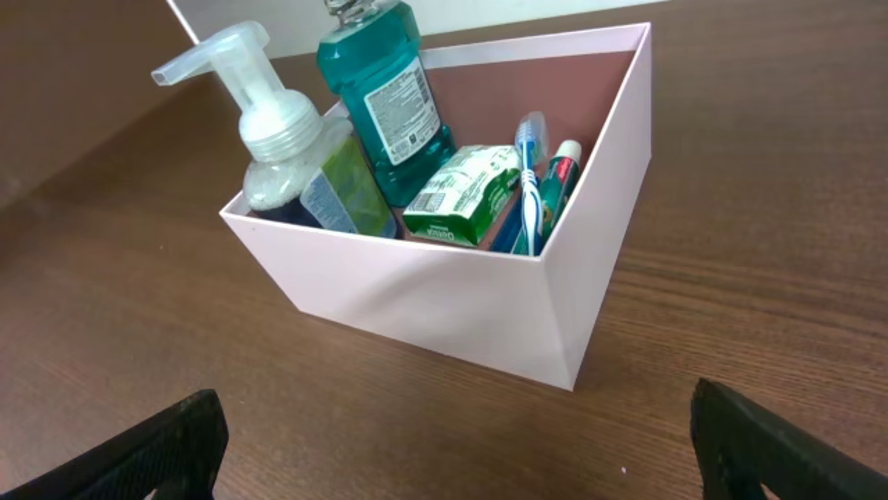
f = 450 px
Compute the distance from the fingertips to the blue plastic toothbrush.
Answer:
0.249 m.
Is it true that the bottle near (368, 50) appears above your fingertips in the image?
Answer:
Yes.
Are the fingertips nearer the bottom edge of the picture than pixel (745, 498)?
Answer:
No.
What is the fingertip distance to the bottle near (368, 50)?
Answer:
0.254 m.
